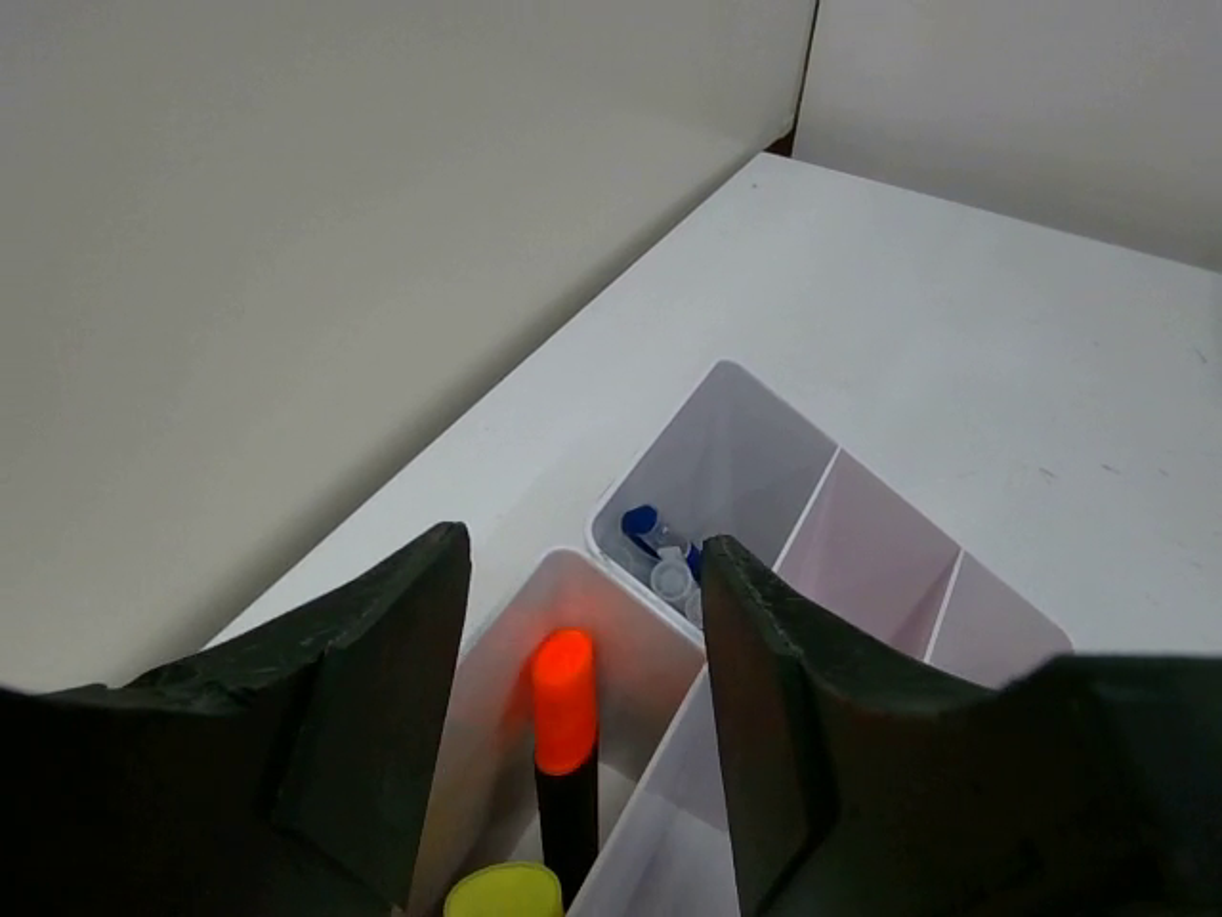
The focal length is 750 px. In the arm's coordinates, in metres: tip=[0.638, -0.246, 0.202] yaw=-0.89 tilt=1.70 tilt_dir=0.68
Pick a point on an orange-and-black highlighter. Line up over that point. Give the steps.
Orange-and-black highlighter: at (560, 736)
Spot straight below the gripper: (591, 743)
Error right in the picture ~ -0.008 m
Error up in the picture ~ 0.001 m
Picture right, in the arm's axes = (cos(yaw), sin(yaw)) = (cos(-0.89), sin(-0.89)) = (0.629, -0.777)
Picture up, in the arm's axes = (-sin(yaw), cos(yaw)) = (0.777, 0.629)
Move = error right * picture right + error up * picture up = -0.008 * (0.629, -0.777) + 0.001 * (0.777, 0.629) = (-0.004, 0.007) m
New position = tip + move = (0.638, -0.246) + (-0.004, 0.007) = (0.634, -0.239) m
Distance to move = sqrt((-0.004)**2 + 0.007**2) = 0.008 m
Lined up already (within 0.02 m)? 0.008 < 0.02, so yes
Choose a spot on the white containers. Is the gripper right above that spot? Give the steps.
White containers: at (736, 449)
Spot straight below the gripper: (591, 743)
Error right in the picture ~ 0.050 m
Error up in the picture ~ 0.106 m
Picture right, in the arm's axes = (cos(yaw), sin(yaw)) = (cos(-0.89), sin(-0.89)) = (0.629, -0.777)
Picture up, in the arm's axes = (-sin(yaw), cos(yaw)) = (0.777, 0.629)
Move = error right * picture right + error up * picture up = 0.050 * (0.629, -0.777) + 0.106 * (0.777, 0.629) = (0.114, 0.028) m
New position = tip + move = (0.638, -0.246) + (0.114, 0.028) = (0.752, -0.218) m
Distance to move = sqrt(0.114**2 + 0.028**2) = 0.117 m
Lined up (within 0.02 m)? 0.117 >= 0.02, so no
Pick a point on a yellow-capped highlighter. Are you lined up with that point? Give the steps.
Yellow-capped highlighter: at (506, 891)
Spot straight below the gripper: (591, 743)
Error right in the picture ~ -0.018 m
Error up in the picture ~ -0.041 m
Picture right, in the arm's axes = (cos(yaw), sin(yaw)) = (cos(-0.89), sin(-0.89)) = (0.629, -0.777)
Picture up, in the arm's axes = (-sin(yaw), cos(yaw)) = (0.777, 0.629)
Move = error right * picture right + error up * picture up = -0.018 * (0.629, -0.777) + (-0.041) * (0.777, 0.629) = (-0.043, -0.012) m
New position = tip + move = (0.638, -0.246) + (-0.043, -0.012) = (0.595, -0.258) m
Distance to move = sqrt((-0.043)**2 + (-0.012)**2) = 0.045 m
Lined up (within 0.02 m)? 0.045 >= 0.02, so no
